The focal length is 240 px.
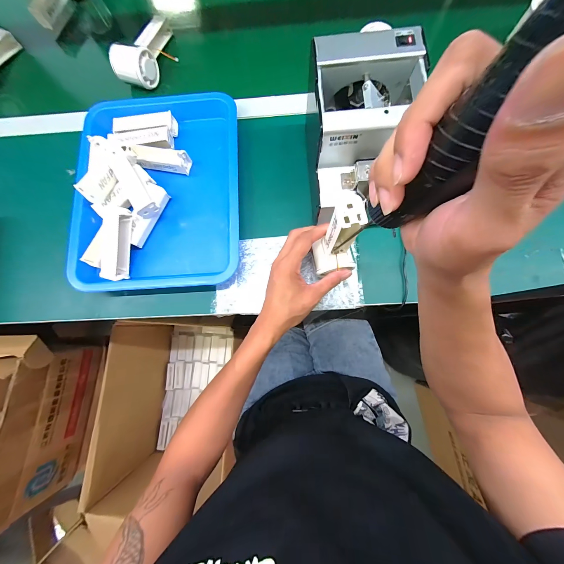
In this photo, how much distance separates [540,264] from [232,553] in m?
0.526

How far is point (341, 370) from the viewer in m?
0.469

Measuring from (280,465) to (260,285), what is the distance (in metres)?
0.236

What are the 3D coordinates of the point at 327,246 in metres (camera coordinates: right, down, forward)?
(0.062, -0.048, 0.326)

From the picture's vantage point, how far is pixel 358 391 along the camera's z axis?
1.445 ft

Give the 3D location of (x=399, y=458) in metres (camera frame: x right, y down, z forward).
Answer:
(0.137, 0.205, 0.279)

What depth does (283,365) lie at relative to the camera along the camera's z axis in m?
0.486

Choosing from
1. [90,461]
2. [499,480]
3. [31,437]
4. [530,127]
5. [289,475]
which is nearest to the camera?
[530,127]

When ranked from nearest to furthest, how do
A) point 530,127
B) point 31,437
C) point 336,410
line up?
point 530,127
point 336,410
point 31,437

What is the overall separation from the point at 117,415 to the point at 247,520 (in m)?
0.713

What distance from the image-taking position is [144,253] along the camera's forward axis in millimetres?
389

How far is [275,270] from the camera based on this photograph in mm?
316

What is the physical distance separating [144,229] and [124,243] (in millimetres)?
38

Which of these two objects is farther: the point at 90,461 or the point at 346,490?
the point at 90,461

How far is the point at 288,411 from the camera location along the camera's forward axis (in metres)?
0.418

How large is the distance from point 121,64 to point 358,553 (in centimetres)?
73.2

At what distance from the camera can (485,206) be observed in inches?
3.65

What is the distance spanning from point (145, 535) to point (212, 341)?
792 millimetres

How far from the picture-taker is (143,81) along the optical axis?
43.6 cm

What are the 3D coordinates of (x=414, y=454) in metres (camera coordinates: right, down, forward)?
(0.154, 0.201, 0.279)

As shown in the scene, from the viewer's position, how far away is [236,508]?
0.234m

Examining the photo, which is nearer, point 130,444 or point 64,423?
point 64,423

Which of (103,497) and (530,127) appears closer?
(530,127)
